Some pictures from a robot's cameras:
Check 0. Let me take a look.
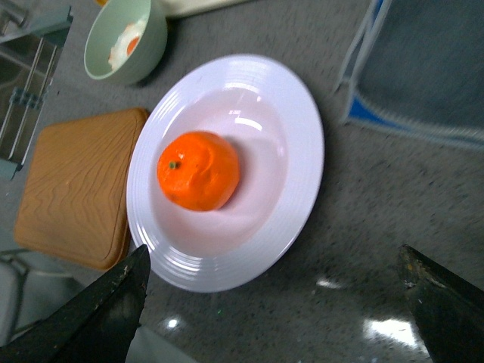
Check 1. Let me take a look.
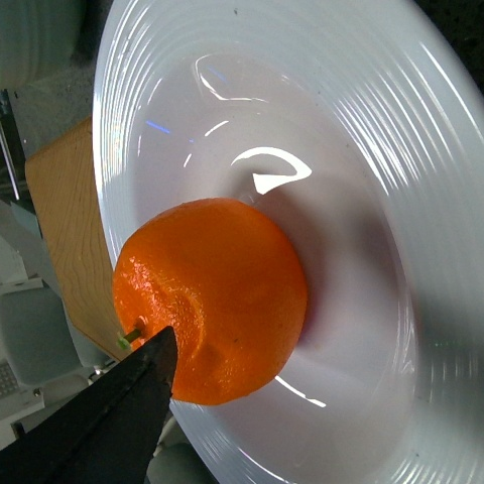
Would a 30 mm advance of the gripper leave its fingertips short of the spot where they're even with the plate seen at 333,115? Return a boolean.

false

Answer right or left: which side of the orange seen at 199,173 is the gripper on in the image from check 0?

right

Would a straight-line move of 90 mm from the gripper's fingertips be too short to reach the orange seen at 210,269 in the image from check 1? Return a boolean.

false

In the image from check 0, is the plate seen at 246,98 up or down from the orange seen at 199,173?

up

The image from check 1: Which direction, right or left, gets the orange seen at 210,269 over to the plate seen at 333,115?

right

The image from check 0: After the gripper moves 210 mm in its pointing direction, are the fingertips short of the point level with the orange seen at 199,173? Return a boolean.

false

